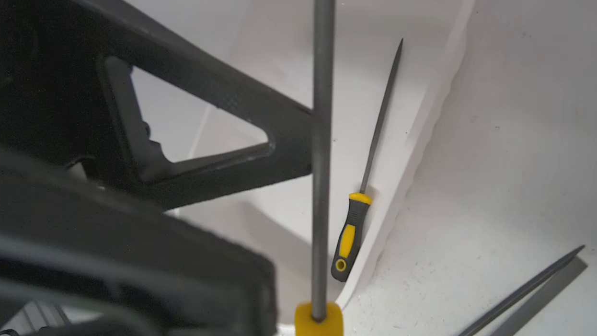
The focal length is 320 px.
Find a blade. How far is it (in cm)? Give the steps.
Position in the image: (386, 97)
Edge pixels: (361, 192), (402, 38)
Apparent span = √((402 - 361)² + (192 - 38)²) = 159 px
Actual span ≈ 11.3 cm
Distance from the camera = focal length × actual span / apparent span = 320 × 11.3 / 159 = 22.7 cm
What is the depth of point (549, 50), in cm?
20.0
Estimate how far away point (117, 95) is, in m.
0.09
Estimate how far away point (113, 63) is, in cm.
8.5
